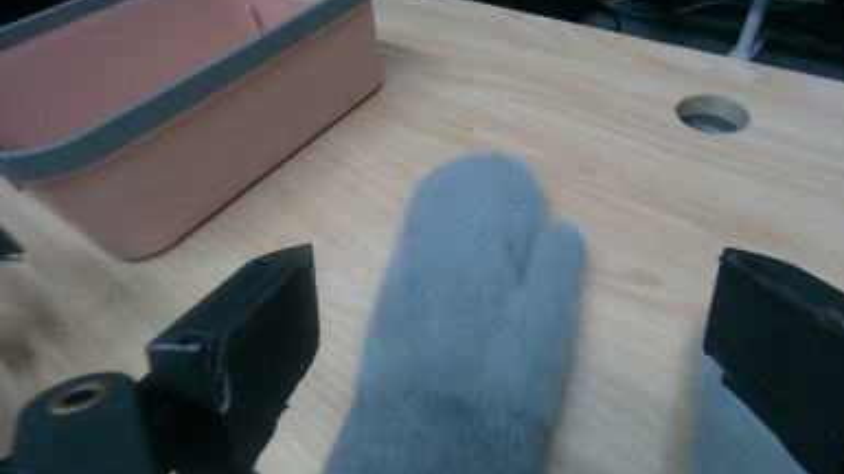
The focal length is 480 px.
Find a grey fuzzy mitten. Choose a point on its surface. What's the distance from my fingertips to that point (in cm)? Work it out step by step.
Where the fingertips would meet: pixel (501, 277), depth ≈ 11.2 cm
Grey fuzzy mitten: pixel (465, 358), depth ≈ 20.0 cm
Ahead = object depth - fingertip depth = 20.0 - 11.2 = 8.8 cm
Right of the fingertips ≈ -0.8 cm
Down from the fingertips ≈ 3.9 cm
Total distance = √(ahead² + right² + down²) = √(8.8² + (-0.8)² + 3.9²) = 9.7 cm
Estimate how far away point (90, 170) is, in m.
0.24
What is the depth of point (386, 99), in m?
0.39
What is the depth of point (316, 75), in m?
0.33
